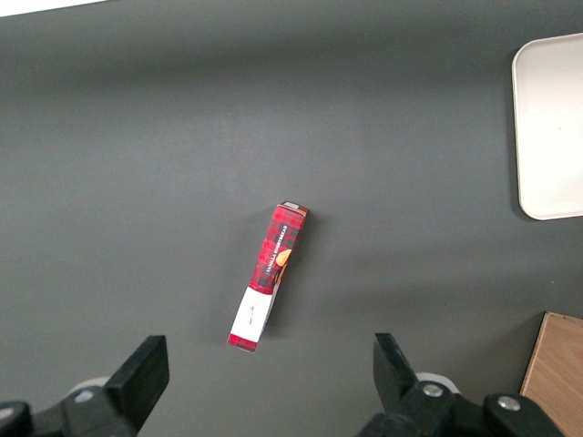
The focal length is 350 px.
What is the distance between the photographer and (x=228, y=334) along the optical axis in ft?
1.976

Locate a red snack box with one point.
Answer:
[269,276]

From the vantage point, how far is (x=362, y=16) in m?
0.521

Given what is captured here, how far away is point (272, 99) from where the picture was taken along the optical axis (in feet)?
1.777

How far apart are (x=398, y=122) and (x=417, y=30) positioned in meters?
0.136

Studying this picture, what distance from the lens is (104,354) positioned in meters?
0.600

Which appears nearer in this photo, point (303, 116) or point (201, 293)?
point (303, 116)

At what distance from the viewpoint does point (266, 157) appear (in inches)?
21.73

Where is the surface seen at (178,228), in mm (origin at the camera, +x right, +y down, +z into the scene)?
(-187, 9, 569)

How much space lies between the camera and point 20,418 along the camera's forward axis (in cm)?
9.1

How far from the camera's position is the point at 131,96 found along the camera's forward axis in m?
0.550

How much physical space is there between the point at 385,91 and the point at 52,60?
1.705ft

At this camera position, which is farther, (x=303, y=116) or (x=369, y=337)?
(x=369, y=337)

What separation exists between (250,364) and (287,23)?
1.784ft

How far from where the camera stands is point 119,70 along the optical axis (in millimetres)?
547

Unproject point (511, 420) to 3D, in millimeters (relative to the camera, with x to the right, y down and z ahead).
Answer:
(54, 49, 87)

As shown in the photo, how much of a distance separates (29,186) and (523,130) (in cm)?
78.2
